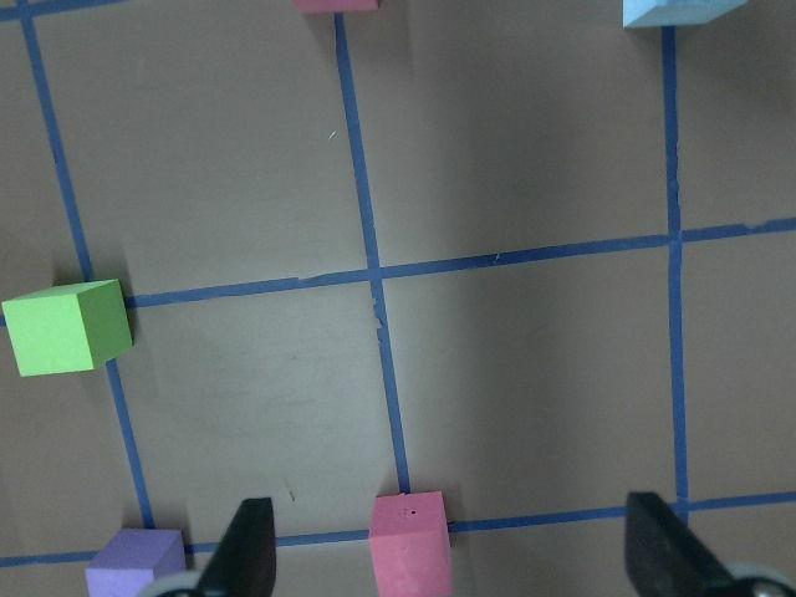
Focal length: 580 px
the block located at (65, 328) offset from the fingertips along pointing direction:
27.3 cm
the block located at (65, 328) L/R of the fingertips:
left
